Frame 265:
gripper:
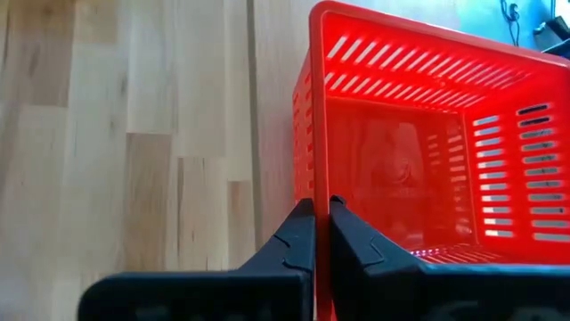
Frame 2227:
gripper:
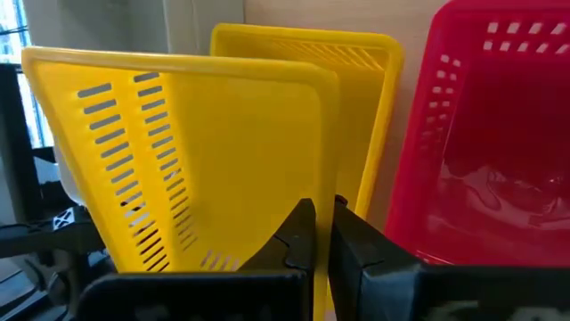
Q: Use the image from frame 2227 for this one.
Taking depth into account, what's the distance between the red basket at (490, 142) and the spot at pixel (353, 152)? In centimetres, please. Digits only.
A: 8.2
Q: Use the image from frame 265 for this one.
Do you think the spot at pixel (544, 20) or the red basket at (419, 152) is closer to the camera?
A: red basket at (419, 152)
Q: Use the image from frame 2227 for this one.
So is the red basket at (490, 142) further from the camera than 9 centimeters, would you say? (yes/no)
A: yes
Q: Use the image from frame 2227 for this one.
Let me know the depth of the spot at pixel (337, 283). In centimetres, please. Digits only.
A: 8.0
